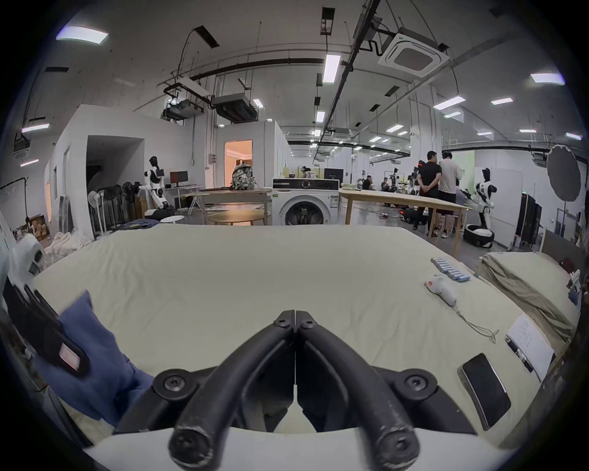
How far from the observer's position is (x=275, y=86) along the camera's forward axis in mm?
5711

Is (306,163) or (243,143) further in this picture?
(306,163)

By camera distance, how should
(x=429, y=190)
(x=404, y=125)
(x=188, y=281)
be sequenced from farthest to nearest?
(x=404, y=125) > (x=429, y=190) > (x=188, y=281)

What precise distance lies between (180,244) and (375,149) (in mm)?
8530

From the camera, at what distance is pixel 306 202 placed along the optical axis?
1529mm

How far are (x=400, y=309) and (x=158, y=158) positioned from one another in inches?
245.60

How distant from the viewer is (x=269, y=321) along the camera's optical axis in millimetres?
334

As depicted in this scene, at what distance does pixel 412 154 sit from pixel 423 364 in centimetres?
745.3

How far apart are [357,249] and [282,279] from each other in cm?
37.3

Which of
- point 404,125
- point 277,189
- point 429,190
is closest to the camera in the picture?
point 277,189

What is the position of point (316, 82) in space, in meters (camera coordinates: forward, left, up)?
(5.344, -0.922, 6.289)

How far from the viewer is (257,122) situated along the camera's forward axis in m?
5.588

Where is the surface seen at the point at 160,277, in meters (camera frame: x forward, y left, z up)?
(0.442, 0.427, -0.134)

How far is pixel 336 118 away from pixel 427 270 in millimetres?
9454

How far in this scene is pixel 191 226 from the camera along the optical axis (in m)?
1.034

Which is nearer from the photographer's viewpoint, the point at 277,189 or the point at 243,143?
the point at 277,189

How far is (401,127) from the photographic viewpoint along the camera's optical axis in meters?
5.453

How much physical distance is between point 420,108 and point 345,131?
378.6cm

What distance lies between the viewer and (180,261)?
1.823 ft

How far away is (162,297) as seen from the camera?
0.362 metres

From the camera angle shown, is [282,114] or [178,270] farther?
[282,114]

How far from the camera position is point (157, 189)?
3.043 m

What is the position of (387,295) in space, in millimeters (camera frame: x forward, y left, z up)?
(402, -246, -158)
